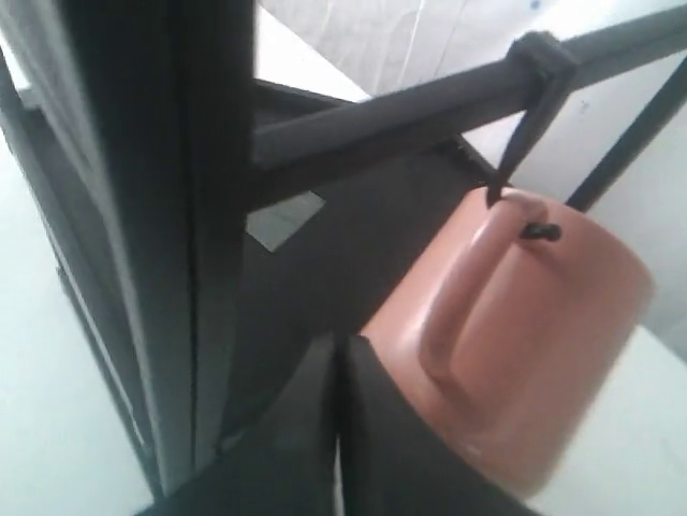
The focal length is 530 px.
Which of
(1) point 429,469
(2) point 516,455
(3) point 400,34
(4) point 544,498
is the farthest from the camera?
(3) point 400,34

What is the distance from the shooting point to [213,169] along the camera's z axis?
8.0 centimetres

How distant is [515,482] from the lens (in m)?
0.18

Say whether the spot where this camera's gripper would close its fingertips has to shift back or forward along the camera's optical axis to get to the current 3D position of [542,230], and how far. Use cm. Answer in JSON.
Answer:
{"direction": "forward", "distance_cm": 4.2}

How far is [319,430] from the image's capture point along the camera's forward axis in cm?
7.9

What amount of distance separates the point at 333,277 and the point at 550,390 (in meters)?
0.12

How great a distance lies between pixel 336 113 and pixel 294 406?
2.10 inches

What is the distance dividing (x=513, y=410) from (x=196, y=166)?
142 millimetres

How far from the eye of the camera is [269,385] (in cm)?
22.2

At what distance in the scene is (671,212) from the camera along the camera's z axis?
1.751ft

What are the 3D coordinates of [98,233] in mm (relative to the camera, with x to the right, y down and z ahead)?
(-121, -1, 265)

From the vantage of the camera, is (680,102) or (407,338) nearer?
(407,338)

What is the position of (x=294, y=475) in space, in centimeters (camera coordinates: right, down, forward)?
(-0.6, 3.0, 6.6)

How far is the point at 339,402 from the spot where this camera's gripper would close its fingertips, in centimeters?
2.1

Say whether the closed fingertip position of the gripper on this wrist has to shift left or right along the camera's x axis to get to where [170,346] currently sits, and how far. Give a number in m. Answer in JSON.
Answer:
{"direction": "left", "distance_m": 0.038}

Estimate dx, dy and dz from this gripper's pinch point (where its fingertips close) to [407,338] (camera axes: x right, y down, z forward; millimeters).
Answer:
(23, 4, 63)

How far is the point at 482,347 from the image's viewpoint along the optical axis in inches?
6.96

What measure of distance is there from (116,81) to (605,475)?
1.525 feet

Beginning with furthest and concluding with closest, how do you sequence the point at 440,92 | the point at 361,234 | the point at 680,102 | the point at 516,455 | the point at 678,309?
the point at 678,309 > the point at 361,234 > the point at 680,102 > the point at 516,455 > the point at 440,92

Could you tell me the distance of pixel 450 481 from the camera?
0.07 metres

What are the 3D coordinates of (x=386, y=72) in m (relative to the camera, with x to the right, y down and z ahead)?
(0.063, -0.229, 0.747)

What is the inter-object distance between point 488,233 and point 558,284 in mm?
37

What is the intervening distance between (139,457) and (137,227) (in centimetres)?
32.2

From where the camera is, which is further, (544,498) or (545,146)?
(545,146)

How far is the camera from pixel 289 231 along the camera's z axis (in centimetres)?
27.9

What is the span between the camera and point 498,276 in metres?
0.18

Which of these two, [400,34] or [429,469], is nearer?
[429,469]
